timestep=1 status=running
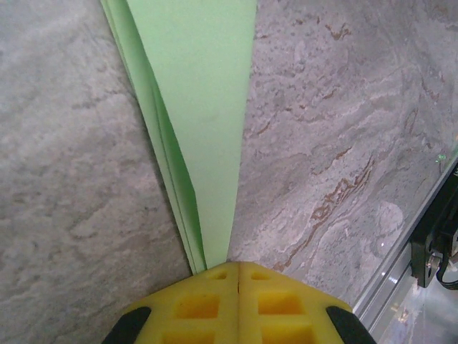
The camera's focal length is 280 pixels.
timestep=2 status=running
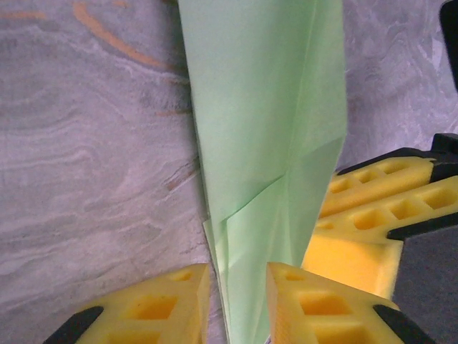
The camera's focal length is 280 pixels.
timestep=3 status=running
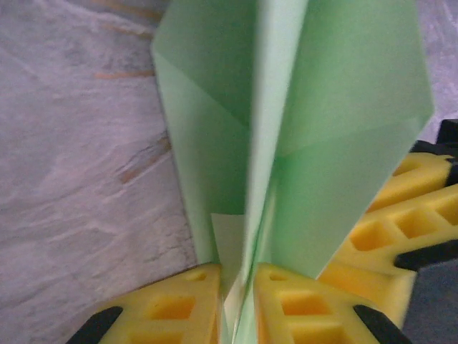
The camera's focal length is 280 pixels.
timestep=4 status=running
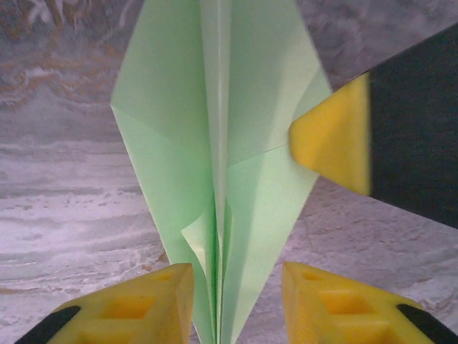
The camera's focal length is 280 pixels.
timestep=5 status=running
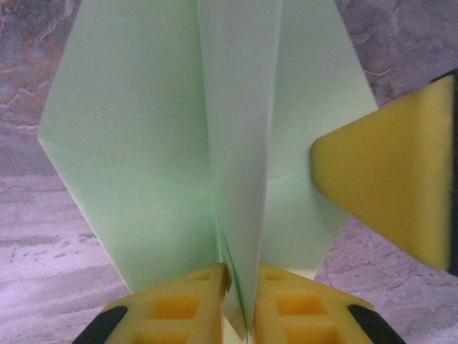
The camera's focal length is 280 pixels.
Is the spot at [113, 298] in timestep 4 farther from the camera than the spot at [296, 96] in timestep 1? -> no
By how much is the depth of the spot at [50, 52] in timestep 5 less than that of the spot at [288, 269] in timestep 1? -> 32 mm
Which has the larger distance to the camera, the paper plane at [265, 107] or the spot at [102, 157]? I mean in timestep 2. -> the paper plane at [265, 107]
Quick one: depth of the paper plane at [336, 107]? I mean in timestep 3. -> approx. 65 mm
